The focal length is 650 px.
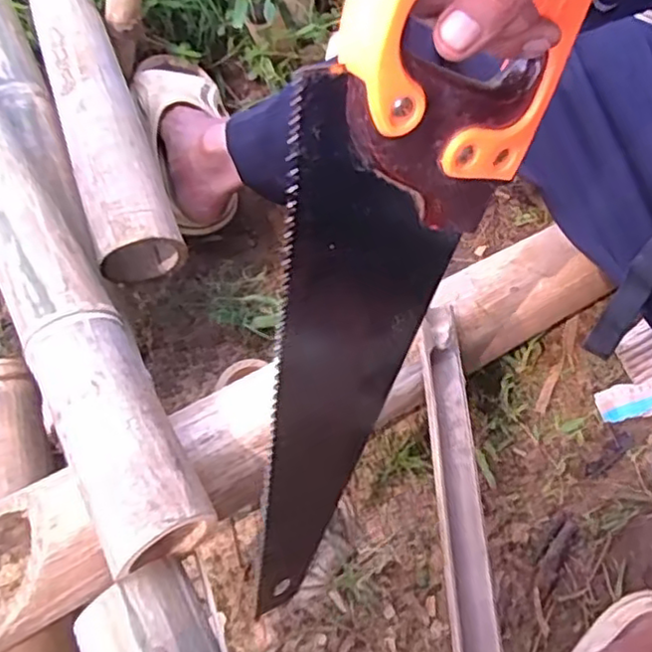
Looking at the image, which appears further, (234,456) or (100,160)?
(100,160)

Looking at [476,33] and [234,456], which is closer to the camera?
[476,33]

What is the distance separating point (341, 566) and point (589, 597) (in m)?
0.213

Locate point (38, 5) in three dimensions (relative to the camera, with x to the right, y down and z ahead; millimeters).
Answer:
(-324, -370, 755)

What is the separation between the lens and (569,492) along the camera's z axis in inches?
24.78

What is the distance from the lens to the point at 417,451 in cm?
65.1

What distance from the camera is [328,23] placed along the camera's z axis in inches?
34.53

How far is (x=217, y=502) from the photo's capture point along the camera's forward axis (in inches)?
21.66

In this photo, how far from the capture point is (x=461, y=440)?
54.3 centimetres

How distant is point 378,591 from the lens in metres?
0.612

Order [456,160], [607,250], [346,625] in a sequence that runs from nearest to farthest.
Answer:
[456,160] → [607,250] → [346,625]

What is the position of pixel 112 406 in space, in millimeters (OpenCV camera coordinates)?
(-135, 45, 492)

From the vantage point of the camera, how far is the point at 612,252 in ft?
1.551

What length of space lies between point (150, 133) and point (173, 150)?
69 mm

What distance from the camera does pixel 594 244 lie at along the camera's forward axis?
48.4cm

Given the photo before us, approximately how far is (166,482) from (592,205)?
35.2 centimetres

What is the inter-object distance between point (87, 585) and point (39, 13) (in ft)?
1.930

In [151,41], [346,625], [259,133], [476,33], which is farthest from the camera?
[151,41]

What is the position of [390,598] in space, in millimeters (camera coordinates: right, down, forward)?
(62, 219, 610)

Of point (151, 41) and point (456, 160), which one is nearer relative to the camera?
point (456, 160)

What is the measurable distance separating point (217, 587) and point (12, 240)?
13.10 inches

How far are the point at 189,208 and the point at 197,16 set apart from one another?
326 mm

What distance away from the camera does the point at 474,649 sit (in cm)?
48.7
